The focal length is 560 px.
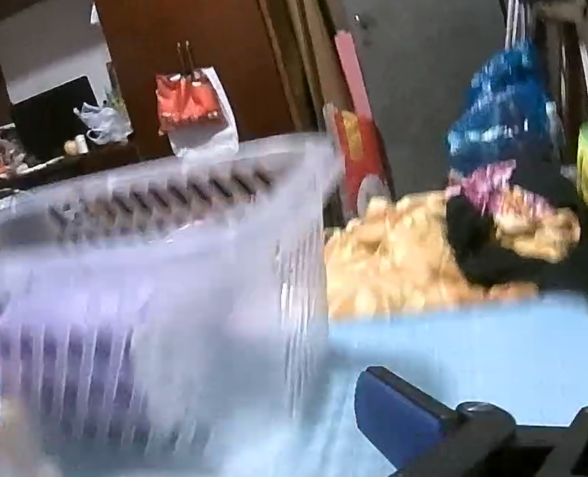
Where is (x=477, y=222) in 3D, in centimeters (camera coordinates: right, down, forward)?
(37.7, -3.1, 110.4)

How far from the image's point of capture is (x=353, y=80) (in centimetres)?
262.8

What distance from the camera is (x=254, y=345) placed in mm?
248

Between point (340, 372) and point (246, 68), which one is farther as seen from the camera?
point (246, 68)

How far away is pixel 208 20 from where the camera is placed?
235.0 cm

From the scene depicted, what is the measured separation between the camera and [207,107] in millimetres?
2414

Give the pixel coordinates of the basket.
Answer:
[110, 246]

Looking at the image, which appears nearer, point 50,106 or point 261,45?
point 261,45

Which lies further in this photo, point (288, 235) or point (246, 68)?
point (246, 68)

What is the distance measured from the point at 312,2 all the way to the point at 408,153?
85.4cm

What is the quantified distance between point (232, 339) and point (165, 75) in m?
2.443

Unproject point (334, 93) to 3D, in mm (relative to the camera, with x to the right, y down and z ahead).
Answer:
(206, -689, 2639)

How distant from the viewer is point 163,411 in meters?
0.263

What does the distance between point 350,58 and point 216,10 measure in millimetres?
680

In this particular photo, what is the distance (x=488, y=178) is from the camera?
1.263 m

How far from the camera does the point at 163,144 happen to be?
2606 mm

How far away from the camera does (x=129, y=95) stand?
255.0 cm

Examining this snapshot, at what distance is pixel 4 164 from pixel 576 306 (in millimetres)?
3162
